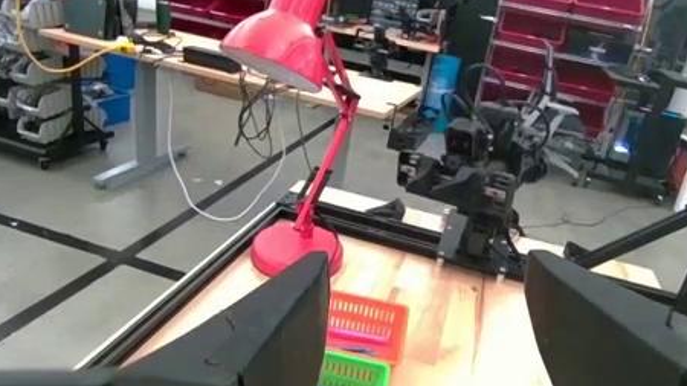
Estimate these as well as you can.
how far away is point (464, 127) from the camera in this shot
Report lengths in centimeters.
Roughly 68.6 cm.
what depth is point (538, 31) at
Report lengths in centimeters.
It's 394.9 cm away.
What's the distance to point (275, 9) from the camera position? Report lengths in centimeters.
Maybe 55.9 cm.
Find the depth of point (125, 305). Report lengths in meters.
I'd estimate 1.963 m.
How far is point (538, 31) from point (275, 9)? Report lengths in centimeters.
My estimate is 395.4 cm.
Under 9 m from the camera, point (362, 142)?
Yes
